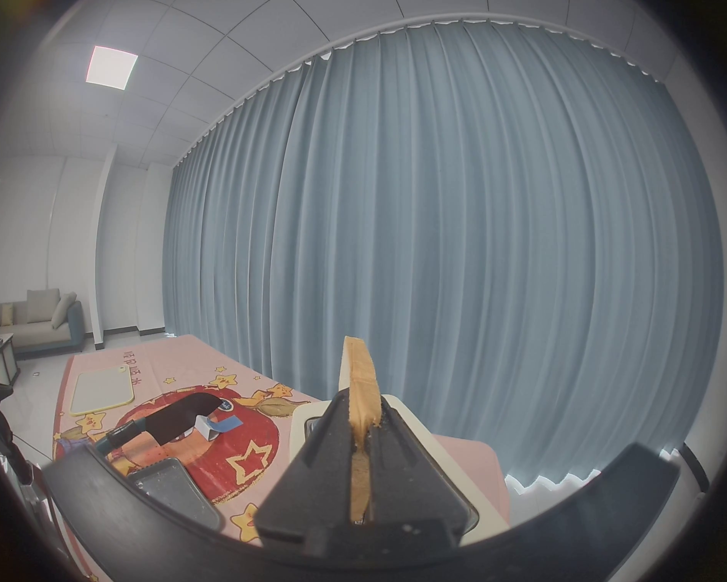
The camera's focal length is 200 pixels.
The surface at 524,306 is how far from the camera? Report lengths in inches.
25.7
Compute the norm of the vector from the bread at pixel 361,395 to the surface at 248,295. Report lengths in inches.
56.0
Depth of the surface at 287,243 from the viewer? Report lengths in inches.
43.5
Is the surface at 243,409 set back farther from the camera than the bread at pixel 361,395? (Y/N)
Y.
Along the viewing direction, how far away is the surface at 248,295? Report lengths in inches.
49.5
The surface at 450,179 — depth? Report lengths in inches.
29.4
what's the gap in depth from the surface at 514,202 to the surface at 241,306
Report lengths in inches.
28.1
